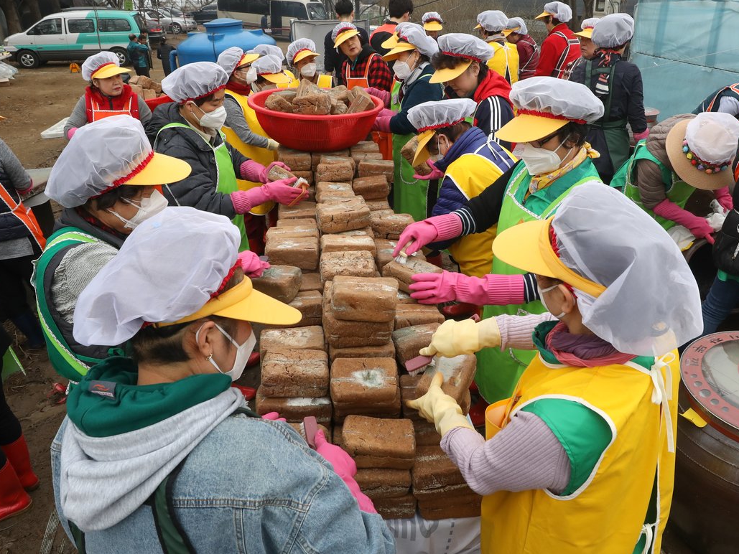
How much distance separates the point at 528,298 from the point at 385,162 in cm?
210

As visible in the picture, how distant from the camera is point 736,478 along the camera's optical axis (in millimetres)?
2510

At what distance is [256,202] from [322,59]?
1165 centimetres

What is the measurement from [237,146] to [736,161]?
4.03 m

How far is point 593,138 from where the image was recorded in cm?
571

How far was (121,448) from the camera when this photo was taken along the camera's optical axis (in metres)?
1.31

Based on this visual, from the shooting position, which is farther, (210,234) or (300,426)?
(300,426)

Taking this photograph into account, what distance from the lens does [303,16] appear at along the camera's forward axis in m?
24.9

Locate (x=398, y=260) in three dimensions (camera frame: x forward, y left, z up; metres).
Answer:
(3.13, -0.16, 0.09)

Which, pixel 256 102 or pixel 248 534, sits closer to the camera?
pixel 248 534

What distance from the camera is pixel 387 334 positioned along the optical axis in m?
2.61

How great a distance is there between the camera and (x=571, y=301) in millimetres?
1682

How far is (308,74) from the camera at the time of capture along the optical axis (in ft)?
24.6

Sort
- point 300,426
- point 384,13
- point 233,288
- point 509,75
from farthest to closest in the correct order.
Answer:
point 384,13 > point 509,75 > point 300,426 > point 233,288

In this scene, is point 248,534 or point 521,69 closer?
point 248,534

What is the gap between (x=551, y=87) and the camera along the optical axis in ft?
8.93

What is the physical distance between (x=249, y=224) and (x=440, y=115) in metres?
2.11

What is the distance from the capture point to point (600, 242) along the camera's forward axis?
1.51 m

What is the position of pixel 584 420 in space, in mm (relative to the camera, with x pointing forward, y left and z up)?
(1568, -604, -401)

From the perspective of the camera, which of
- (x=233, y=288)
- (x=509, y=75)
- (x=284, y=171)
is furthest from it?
(x=509, y=75)

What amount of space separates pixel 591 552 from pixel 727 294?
2.68 metres

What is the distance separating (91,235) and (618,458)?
2.28 m

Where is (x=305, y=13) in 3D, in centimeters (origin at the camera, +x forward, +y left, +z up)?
(2482, 267, 1116)
